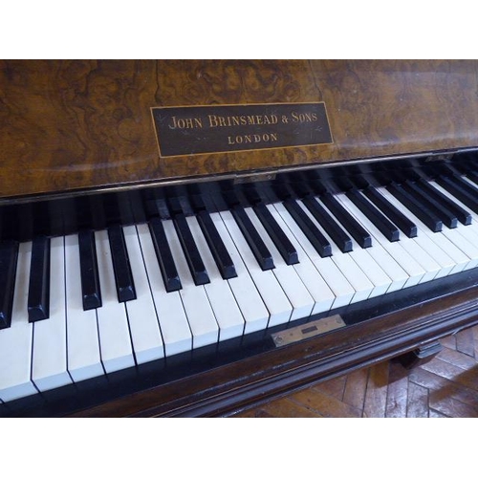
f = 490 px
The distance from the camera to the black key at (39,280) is 0.374 m.
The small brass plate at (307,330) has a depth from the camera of 0.415 m.
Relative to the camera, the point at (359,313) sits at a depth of 0.434 m.
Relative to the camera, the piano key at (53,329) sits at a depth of 0.358 m.
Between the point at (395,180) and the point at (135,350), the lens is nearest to the point at (135,350).
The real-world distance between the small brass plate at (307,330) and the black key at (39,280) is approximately 0.219 m.
